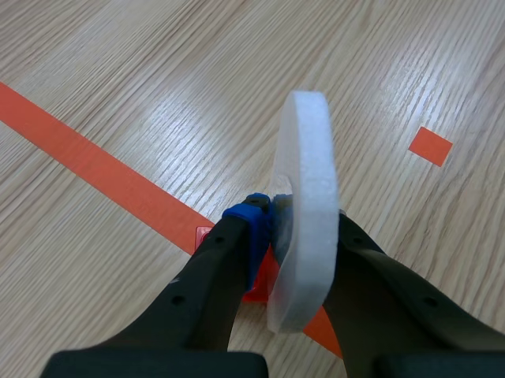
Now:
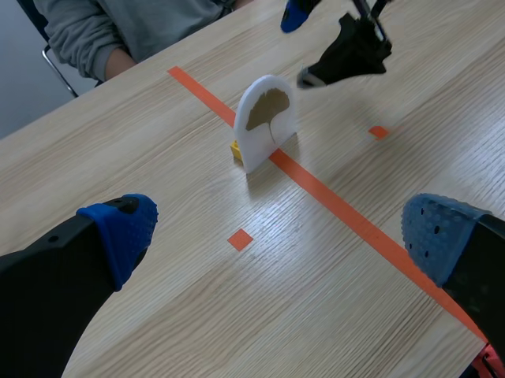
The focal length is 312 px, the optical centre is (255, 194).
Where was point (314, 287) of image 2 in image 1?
out of view
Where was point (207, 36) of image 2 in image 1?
out of view
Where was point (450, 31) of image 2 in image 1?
out of view
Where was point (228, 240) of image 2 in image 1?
out of view
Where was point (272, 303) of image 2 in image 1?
out of view
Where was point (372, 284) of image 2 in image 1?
out of view
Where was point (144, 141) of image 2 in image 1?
out of view
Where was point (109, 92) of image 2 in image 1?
out of view
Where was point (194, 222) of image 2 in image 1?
out of view
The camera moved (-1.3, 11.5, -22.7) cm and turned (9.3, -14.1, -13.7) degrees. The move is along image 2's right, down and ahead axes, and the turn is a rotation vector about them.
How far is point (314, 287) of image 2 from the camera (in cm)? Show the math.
Match in image 1: out of view, so can't triangulate
Depth by eye ≈ 28.8 cm
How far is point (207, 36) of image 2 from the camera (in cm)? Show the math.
Match in image 1: out of view, so can't triangulate
Depth by eye ≈ 50.7 cm
